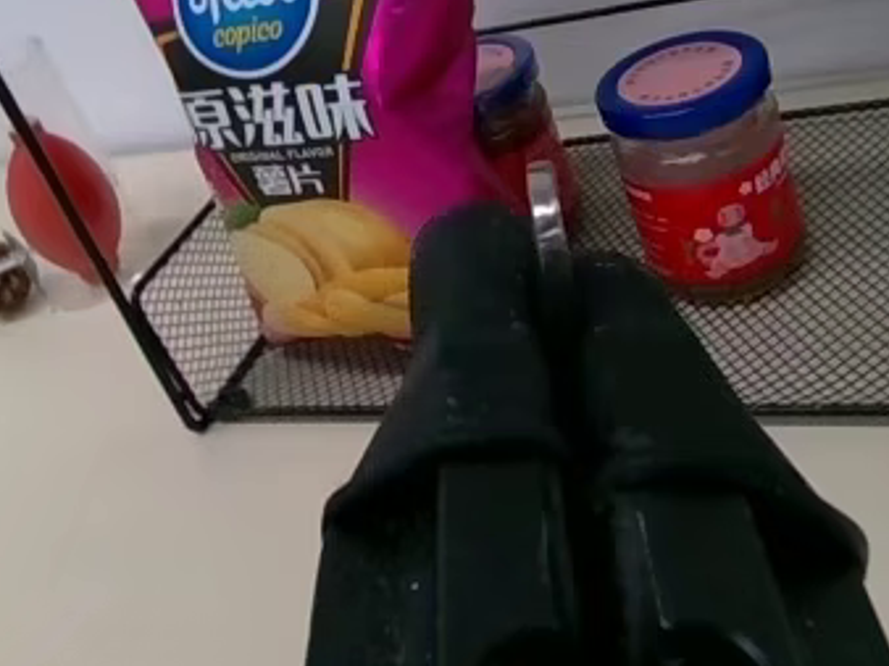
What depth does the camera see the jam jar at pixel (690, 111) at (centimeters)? The jam jar at pixel (690, 111) sits about 33.9 centimeters away.
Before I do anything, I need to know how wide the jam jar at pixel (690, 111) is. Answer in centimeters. About 5.5 centimeters across.
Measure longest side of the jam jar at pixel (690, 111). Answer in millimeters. Around 96 millimeters long.
